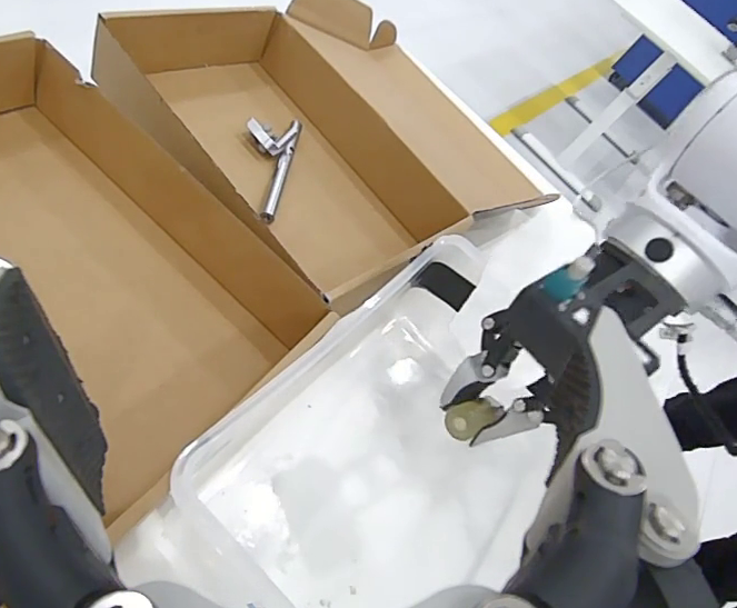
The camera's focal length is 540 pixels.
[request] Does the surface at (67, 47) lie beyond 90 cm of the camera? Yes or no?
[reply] yes
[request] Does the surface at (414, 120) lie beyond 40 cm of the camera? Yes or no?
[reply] yes
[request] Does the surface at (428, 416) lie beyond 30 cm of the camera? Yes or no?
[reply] yes
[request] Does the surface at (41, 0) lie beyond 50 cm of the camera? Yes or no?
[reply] yes
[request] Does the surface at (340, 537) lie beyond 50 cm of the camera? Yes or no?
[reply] no
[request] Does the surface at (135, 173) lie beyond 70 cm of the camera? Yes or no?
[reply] no
